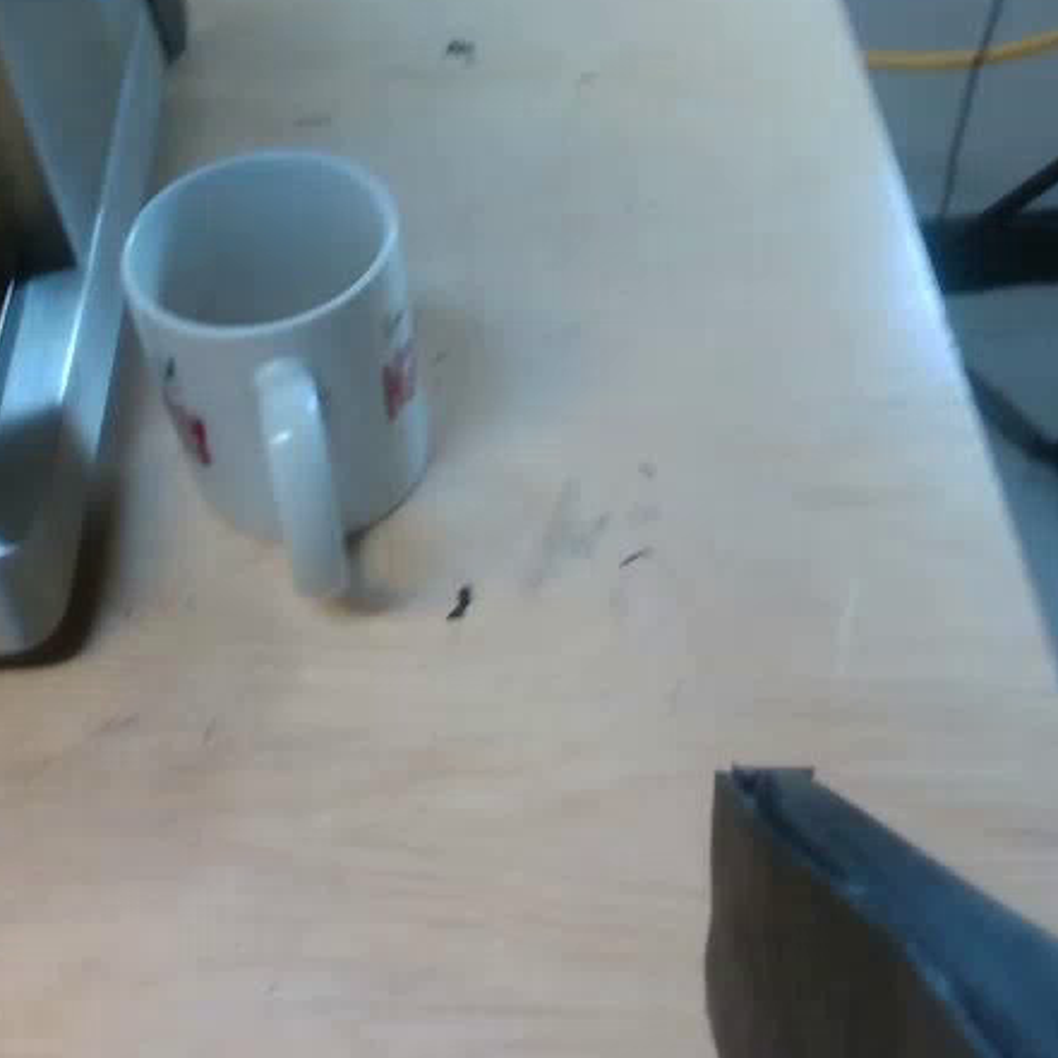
Would the upright mug at (269, 301) be narrow enough for fingers opened to 0.05 m? Reply YES or NO. Answer: NO.
Tell me: right or left, which way does the upright mug at (269, 301) have to move to be centred across the width of the photo? Answer: Right.
